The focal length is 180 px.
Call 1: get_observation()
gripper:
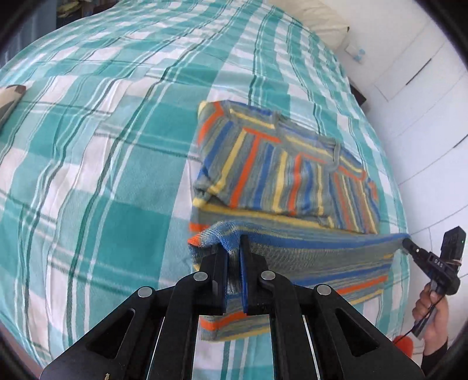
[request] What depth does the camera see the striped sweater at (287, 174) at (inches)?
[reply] around 10.2 inches
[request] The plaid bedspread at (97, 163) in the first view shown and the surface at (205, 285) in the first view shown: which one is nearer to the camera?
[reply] the surface at (205, 285) in the first view shown
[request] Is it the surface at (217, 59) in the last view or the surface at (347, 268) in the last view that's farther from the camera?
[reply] the surface at (217, 59) in the last view
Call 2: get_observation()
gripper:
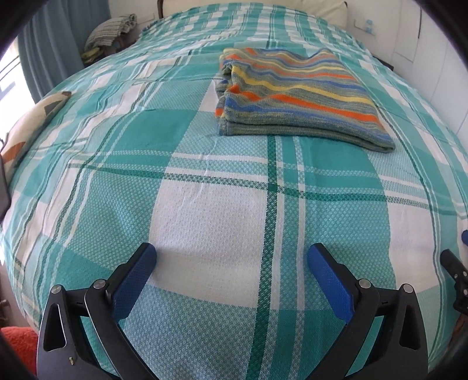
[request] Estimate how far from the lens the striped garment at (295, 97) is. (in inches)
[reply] around 5.9 inches
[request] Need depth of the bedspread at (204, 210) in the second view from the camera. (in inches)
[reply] around 4.1 inches
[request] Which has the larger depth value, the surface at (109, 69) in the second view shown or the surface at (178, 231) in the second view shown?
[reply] the surface at (109, 69) in the second view shown
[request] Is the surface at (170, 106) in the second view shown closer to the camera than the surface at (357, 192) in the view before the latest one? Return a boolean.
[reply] true
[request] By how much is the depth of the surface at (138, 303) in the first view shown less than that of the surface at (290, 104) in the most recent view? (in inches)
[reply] 3.7 inches
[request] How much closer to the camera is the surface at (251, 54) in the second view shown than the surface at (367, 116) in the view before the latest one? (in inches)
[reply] 42.6 inches
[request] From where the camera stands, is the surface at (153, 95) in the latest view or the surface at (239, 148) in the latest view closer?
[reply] the surface at (239, 148) in the latest view
